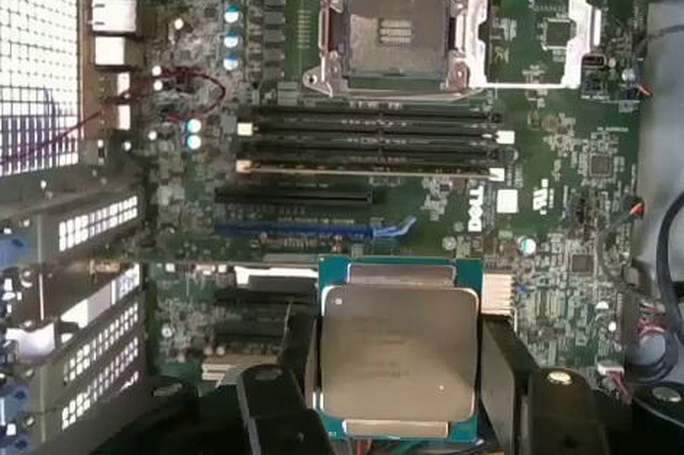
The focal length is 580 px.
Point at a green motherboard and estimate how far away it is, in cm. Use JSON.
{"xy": [390, 51], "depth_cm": 32.4}
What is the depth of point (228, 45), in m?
0.318
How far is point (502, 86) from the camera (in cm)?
30.8
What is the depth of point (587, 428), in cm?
8.9
